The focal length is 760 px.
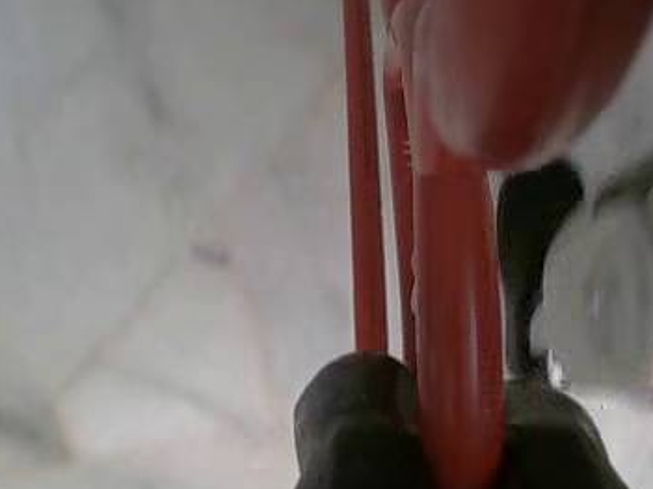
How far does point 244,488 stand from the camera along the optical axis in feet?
2.126

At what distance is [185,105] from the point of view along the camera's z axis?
619 mm

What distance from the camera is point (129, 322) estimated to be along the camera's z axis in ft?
2.109

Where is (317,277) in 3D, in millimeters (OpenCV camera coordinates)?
(-6, 28, 622)

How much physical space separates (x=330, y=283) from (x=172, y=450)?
203mm

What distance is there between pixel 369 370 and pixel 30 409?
0.644 meters

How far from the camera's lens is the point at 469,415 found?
69 mm

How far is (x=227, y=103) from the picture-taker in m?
0.615

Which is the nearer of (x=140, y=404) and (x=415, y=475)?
(x=415, y=475)

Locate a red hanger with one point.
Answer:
(456,341)

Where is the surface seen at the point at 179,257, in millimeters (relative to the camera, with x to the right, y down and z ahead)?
(-120, 11, 633)

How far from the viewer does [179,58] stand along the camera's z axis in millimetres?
615

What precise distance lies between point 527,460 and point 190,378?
597 mm

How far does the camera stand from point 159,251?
2.083 feet

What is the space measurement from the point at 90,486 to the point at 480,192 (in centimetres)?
66.3

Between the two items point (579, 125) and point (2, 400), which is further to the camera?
point (2, 400)

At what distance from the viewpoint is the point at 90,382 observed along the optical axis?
651mm

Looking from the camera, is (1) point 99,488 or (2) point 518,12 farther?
(1) point 99,488
